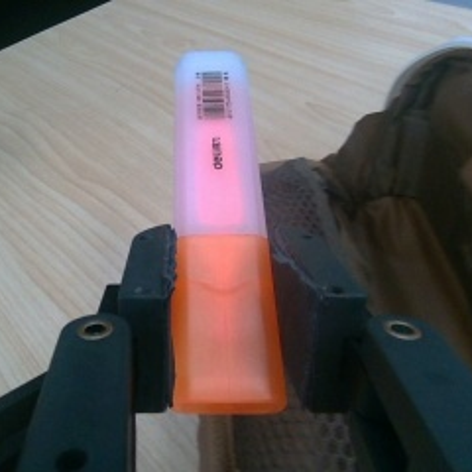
From where this photo was taken, how far away is the orange highlighter at (x=225, y=329)?
Answer: It's 8.1 cm away.
Does the orange highlighter at (x=225, y=329) fit in 0.8 cm of space side to side? Write 1 for yes and 0 for no.
Answer: 0
